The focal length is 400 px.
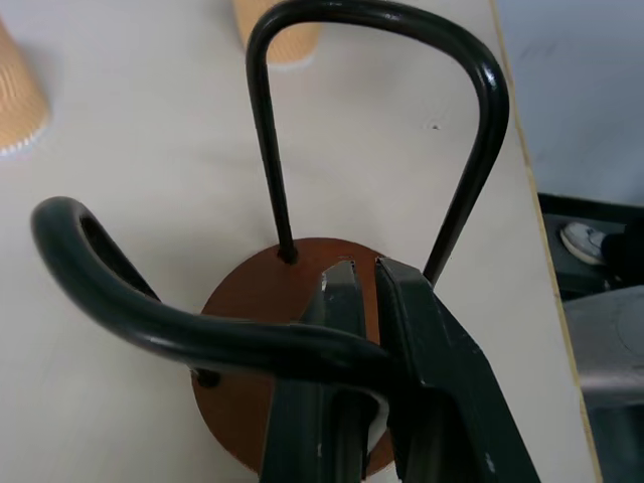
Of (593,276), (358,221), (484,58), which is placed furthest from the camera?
(593,276)

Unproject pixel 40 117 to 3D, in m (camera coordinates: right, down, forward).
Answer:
(-0.171, -0.076, 0.237)

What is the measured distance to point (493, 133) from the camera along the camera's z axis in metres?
0.08

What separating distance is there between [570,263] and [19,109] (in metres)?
1.04

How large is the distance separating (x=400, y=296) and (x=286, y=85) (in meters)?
0.24

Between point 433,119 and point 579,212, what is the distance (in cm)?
89.8

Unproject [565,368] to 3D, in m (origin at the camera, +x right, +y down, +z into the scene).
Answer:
(0.111, 0.058, 0.179)

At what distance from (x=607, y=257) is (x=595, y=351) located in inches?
28.22

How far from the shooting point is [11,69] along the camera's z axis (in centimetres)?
20.7

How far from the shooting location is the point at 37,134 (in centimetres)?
24.2

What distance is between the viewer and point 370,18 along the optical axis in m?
0.08

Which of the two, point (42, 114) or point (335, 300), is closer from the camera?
point (335, 300)

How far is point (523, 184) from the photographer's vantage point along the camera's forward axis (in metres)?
0.24

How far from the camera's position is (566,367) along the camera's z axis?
0.18m

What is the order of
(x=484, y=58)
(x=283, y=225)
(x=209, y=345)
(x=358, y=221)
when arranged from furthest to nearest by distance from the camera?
(x=358, y=221) > (x=283, y=225) > (x=484, y=58) > (x=209, y=345)

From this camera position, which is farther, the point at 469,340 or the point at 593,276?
the point at 593,276

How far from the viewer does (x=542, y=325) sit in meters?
0.19

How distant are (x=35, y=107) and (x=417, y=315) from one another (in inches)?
10.30

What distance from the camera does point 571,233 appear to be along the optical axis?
0.94 metres

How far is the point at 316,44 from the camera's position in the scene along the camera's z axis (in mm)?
295

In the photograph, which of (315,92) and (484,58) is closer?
(484,58)

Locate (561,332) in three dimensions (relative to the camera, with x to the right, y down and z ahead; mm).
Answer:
(115, 43, 188)

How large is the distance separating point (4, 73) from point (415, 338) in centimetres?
25.1
